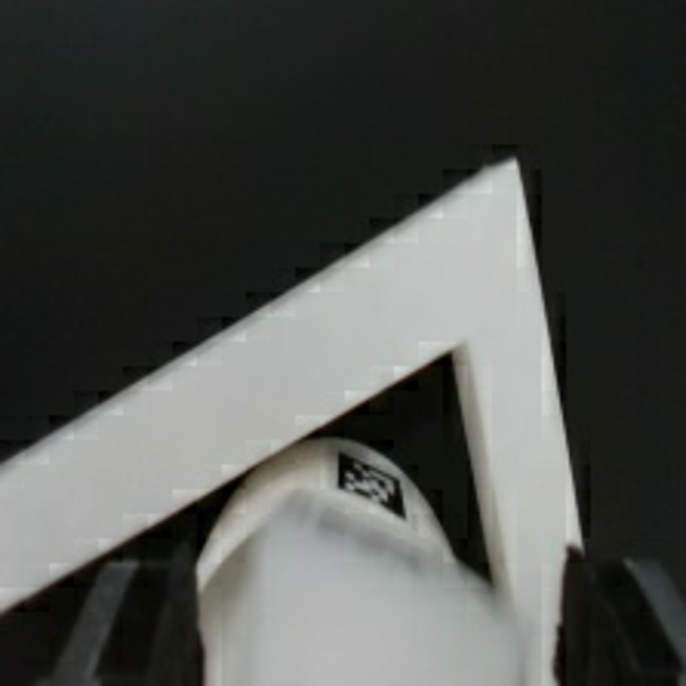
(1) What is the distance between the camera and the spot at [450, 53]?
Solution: The distance from the camera to the spot at [450, 53] is 146 mm.
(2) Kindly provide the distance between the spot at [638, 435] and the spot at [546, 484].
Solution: The distance separating the spot at [638, 435] and the spot at [546, 484] is roughly 51 mm.
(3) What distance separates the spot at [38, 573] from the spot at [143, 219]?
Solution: A straight line from the spot at [38, 573] to the spot at [143, 219] would be 62 mm long.
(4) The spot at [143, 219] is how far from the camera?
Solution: The spot at [143, 219] appears at a camera distance of 151 mm.
